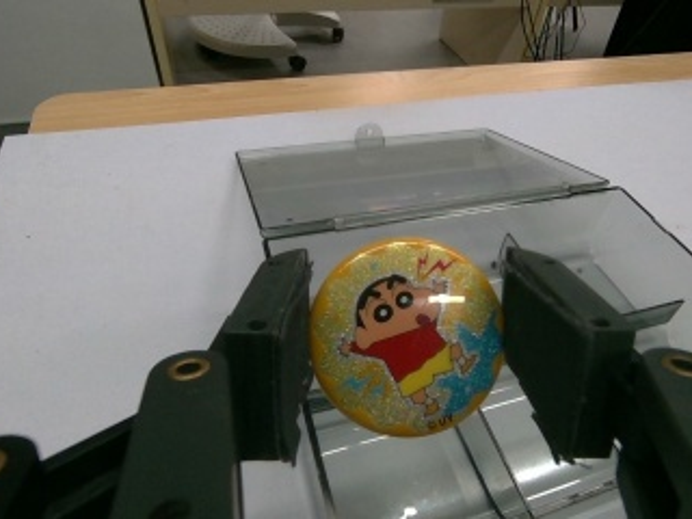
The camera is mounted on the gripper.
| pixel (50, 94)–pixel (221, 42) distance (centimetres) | 58.8 |
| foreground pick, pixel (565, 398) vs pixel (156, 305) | pixel (565, 398) |
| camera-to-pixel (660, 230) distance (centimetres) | 21.3 |
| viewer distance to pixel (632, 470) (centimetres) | 6.5 |
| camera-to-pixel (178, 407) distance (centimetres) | 6.1 |
